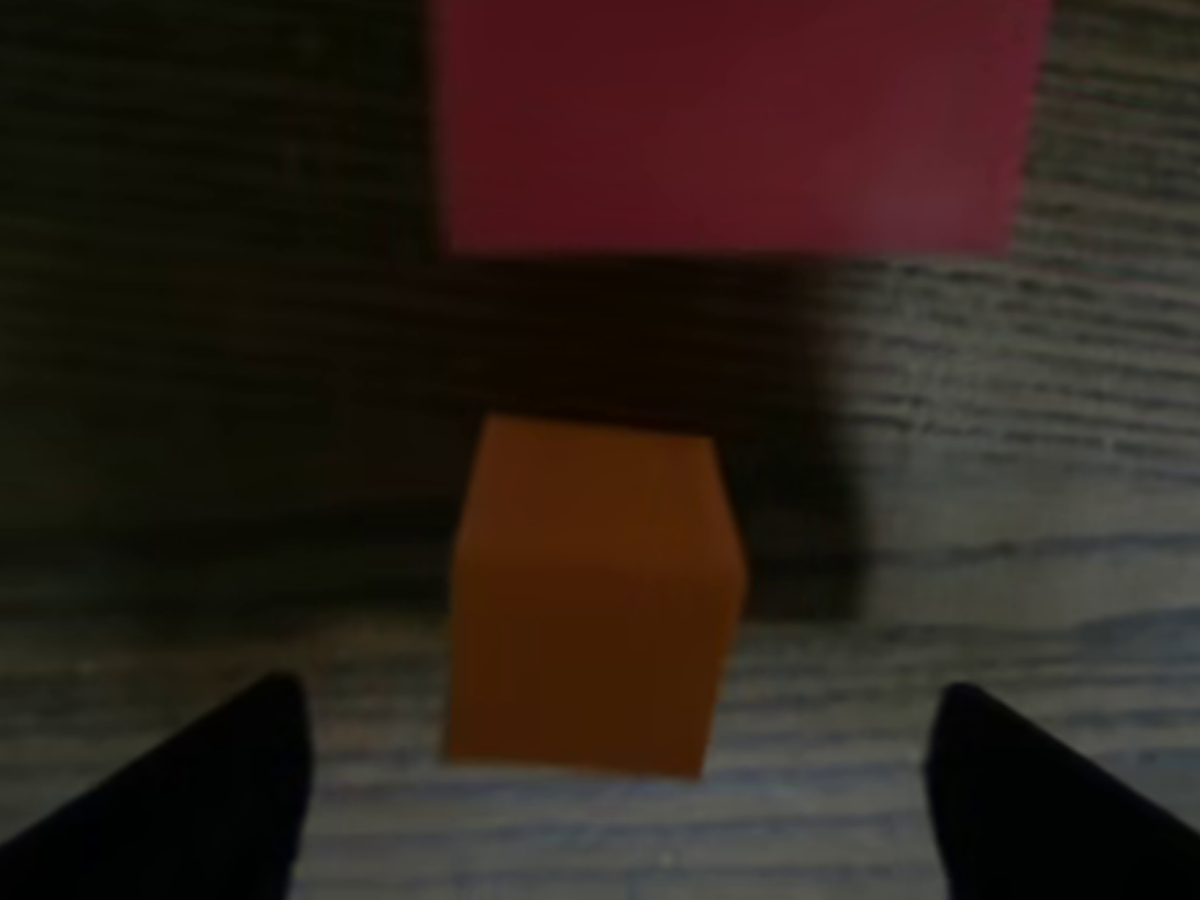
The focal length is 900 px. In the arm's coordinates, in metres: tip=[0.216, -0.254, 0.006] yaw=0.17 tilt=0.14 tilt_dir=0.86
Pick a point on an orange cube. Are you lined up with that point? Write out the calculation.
Orange cube: pixel (584, 595)
Where the gripper would land: (603, 642)
Offset right in the picture ≈ -0.003 m
Offset up in the picture ≈ 0.025 m
Picture right, in the arm's axes = (cos(yaw), sin(yaw)) = (cos(0.17), sin(0.17)) = (0.986, 0.169)
Picture up, in the arm's axes = (-sin(yaw), cos(yaw)) = (-0.169, 0.986)
Move = offset right · picture right + offset up · picture up = -0.003 · (0.986, 0.169) + 0.025 · (-0.169, 0.986) = (-0.007, 0.024) m
Target = tip + move = (0.216, -0.254) + (-0.007, 0.024) = (0.209, -0.230) m
Distance to move = √((-0.007)² + 0.024²) = 0.025 m
Lined up (within 0.02 m)? 0.025 ≥ 0.02, so no
